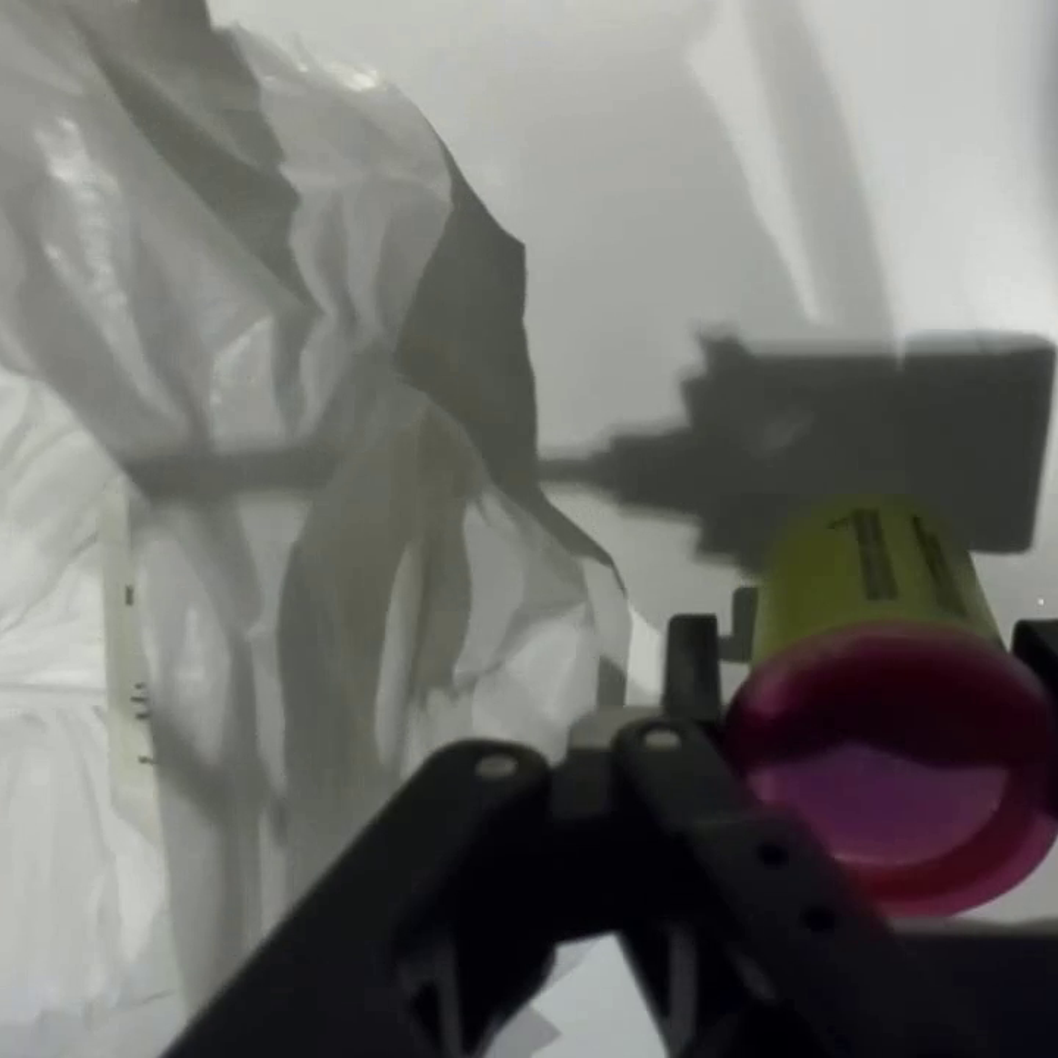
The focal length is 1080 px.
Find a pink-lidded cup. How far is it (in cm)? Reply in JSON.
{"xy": [900, 736], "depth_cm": 13.8}
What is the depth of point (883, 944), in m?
0.09
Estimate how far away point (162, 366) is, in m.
0.20
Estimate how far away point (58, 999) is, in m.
0.26
